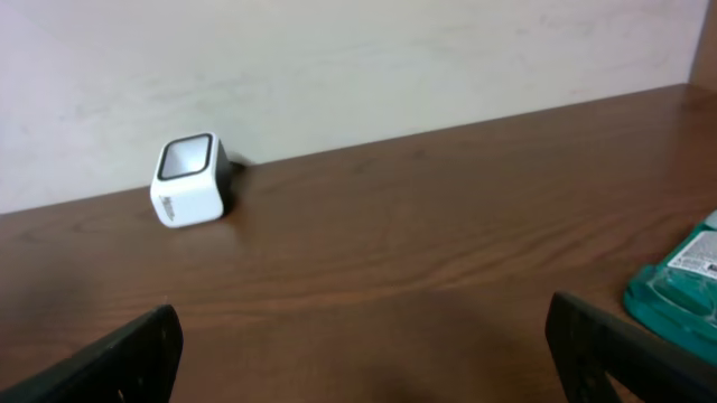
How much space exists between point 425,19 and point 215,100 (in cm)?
34.3

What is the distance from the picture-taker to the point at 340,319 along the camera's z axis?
12.22 inches

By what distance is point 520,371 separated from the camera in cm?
24.4

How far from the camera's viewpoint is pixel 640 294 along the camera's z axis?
0.255 meters

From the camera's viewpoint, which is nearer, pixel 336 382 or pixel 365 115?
pixel 336 382

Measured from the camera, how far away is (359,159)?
1.886 ft

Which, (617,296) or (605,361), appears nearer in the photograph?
(605,361)

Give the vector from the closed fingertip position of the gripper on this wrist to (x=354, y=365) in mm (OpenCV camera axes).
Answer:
(0, 89, 177)

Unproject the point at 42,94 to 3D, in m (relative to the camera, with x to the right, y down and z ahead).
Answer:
(-0.487, -0.164, 0.559)

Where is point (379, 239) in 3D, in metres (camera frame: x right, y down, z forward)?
(0.026, 0.042, 0.395)

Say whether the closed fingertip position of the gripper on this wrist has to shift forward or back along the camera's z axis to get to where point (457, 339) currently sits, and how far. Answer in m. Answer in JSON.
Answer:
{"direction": "forward", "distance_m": 0.179}

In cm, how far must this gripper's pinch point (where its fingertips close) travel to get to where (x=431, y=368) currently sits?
19.2

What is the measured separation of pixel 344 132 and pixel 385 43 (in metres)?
0.154

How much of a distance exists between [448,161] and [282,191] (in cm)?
24.1

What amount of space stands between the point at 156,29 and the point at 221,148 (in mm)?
193

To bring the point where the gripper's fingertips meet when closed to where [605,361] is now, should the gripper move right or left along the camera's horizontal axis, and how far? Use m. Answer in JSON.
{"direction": "right", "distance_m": 0.051}

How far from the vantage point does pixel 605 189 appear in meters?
0.393

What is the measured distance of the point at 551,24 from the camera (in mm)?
539

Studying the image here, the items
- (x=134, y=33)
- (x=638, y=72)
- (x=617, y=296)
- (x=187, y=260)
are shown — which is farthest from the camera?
(x=638, y=72)

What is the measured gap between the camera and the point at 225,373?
0.286 m

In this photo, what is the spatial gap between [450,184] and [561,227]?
143mm

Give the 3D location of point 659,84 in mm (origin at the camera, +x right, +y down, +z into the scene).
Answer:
(500, -190, 592)

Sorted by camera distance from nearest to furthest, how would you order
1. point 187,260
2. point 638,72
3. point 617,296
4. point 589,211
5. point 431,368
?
point 431,368 < point 617,296 < point 589,211 < point 187,260 < point 638,72

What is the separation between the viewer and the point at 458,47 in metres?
0.550

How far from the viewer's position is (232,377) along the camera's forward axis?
0.282 meters

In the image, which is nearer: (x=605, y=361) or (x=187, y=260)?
(x=605, y=361)

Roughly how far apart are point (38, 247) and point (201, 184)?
0.914 ft
